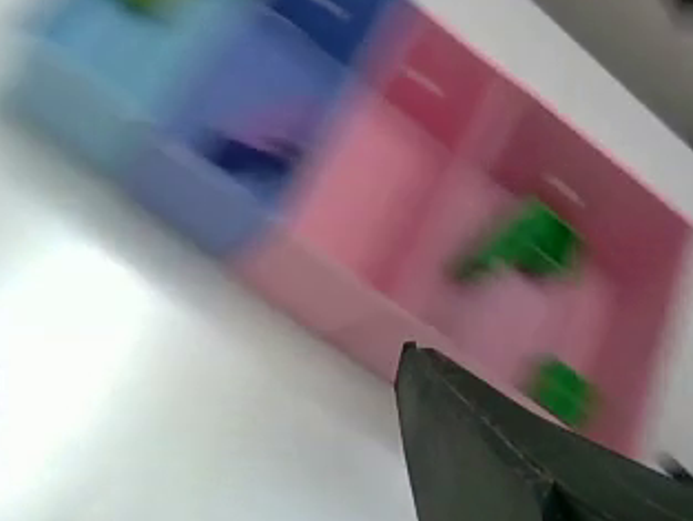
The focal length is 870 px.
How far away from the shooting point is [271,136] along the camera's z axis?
46.5 cm

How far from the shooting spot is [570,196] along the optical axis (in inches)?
22.08

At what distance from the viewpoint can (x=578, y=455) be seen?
9.7cm

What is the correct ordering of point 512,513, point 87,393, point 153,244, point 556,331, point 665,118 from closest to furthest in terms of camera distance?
point 512,513
point 87,393
point 153,244
point 556,331
point 665,118

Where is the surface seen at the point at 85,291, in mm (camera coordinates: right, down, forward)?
(-132, 16, 427)

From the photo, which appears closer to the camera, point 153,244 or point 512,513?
point 512,513

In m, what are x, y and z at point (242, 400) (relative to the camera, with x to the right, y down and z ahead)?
(-0.055, 0.073, 0.450)

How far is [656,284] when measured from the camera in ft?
1.863

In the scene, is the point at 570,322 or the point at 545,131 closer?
the point at 545,131

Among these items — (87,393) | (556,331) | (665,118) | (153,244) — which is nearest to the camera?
(87,393)

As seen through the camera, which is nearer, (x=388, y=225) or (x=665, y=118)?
(x=388, y=225)

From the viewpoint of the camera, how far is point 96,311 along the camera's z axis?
42.7cm

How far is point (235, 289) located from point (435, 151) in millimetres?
170

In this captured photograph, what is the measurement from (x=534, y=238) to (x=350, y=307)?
0.154 m

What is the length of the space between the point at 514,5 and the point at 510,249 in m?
0.206

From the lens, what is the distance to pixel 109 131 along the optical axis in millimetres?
421

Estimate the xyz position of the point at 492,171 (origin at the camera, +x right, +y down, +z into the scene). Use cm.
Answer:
(9.2, -5.7, 57.2)

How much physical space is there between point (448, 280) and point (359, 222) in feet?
0.214

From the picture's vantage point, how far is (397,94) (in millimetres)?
551

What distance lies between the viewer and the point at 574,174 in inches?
21.46

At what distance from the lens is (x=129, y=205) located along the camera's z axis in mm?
453

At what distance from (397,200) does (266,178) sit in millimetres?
89

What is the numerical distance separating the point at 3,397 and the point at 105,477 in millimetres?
62
